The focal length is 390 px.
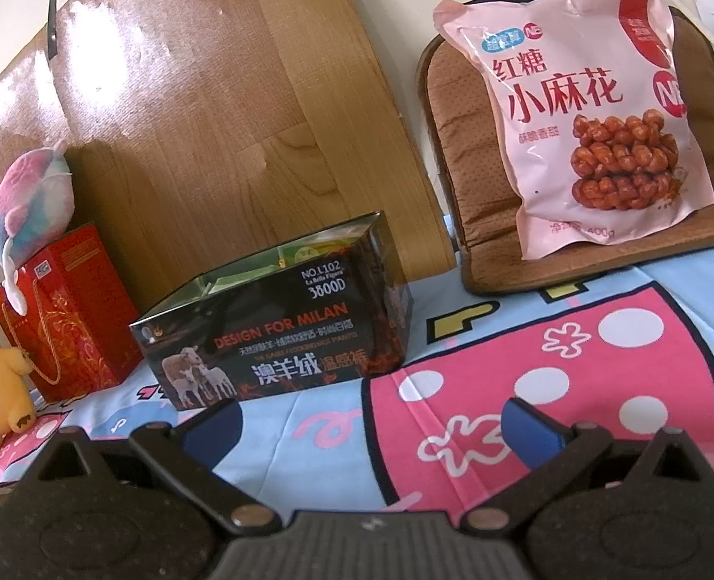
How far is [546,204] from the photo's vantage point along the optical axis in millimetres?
294

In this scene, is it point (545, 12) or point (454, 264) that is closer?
point (545, 12)

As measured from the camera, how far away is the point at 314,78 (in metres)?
0.348

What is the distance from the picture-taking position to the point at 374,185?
0.402 metres

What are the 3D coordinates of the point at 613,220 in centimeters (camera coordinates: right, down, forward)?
(20.6, -5.8, 26.9)

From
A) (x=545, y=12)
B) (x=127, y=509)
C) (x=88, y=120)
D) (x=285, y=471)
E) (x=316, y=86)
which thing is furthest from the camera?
(x=88, y=120)

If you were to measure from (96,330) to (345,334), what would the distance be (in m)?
0.357

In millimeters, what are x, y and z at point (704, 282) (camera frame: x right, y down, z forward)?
(219, -8, 180)

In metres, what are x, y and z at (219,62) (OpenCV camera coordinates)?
(-0.146, -0.240, 0.351)

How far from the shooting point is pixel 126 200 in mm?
440

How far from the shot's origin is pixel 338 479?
0.172 m

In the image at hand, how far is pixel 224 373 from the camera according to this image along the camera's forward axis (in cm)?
27.0

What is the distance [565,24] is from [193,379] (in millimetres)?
404

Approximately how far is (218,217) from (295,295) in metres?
0.249

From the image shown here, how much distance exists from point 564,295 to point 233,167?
1.135 ft

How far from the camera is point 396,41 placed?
1.106 ft

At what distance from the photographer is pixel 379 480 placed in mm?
163

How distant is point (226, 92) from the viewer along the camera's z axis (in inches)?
14.38

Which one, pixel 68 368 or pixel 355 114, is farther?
pixel 68 368

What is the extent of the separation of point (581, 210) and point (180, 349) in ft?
1.080

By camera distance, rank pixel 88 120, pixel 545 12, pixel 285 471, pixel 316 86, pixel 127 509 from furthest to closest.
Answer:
pixel 88 120 > pixel 316 86 > pixel 545 12 > pixel 285 471 > pixel 127 509

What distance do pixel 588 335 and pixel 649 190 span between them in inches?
6.33

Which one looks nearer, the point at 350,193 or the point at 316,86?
the point at 316,86
